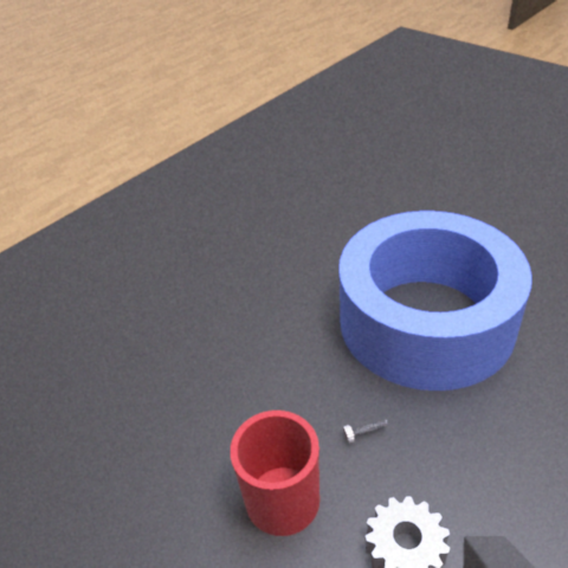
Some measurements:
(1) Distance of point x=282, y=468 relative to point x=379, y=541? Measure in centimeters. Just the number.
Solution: 6.6
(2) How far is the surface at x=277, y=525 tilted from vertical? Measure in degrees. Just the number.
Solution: 2
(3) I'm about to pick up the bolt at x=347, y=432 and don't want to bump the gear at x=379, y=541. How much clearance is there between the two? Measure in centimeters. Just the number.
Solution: 4.2
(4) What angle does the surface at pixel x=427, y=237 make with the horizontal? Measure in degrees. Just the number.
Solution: 90
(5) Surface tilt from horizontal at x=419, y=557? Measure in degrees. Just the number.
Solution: 0
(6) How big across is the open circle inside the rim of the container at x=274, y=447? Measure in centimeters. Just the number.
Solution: 3.5
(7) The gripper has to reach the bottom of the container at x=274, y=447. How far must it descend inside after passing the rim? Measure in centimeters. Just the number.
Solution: 4.7
